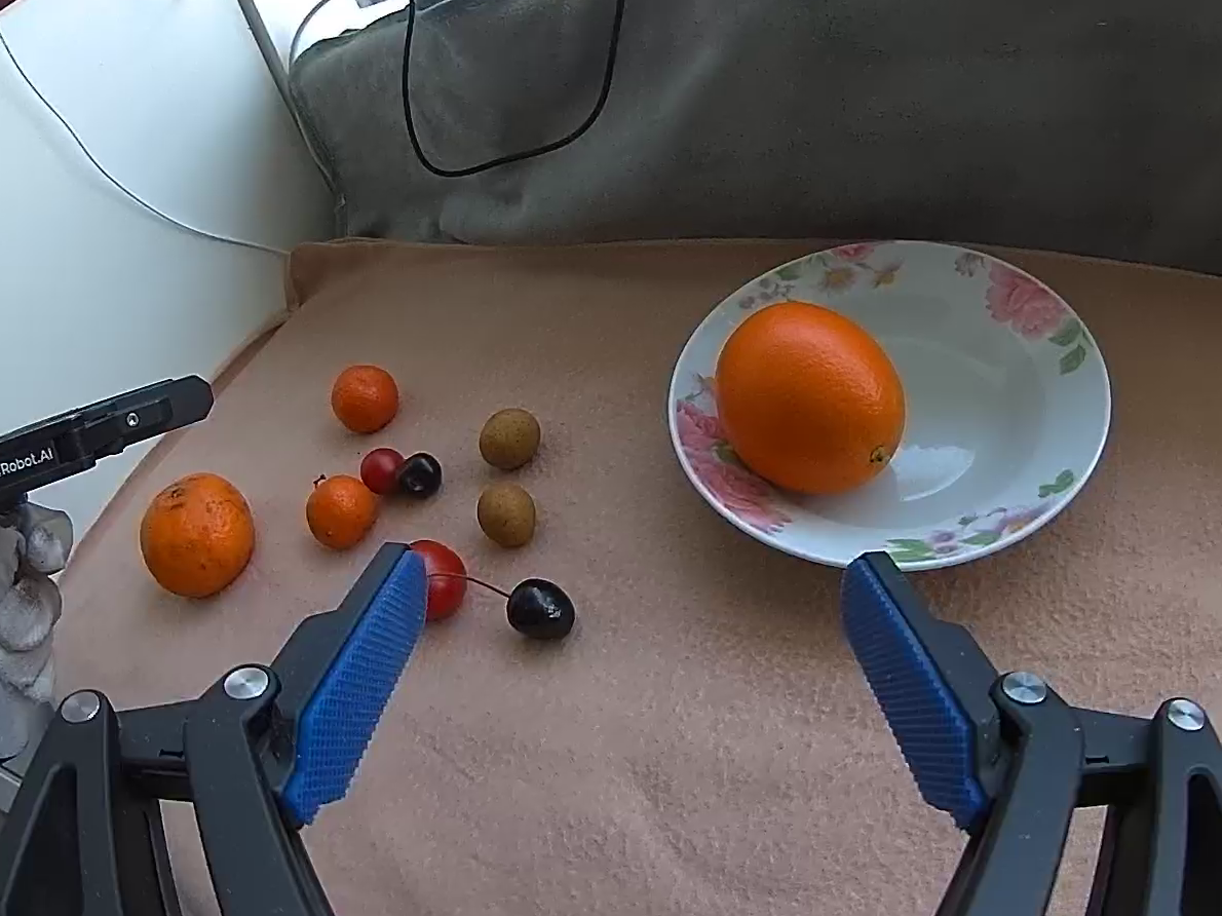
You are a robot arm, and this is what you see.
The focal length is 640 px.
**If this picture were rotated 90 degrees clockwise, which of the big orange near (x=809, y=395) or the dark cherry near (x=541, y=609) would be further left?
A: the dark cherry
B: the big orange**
A

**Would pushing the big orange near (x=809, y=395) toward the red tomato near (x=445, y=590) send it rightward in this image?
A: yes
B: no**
B

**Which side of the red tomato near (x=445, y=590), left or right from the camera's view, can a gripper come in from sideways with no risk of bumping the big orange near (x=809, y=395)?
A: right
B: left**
B

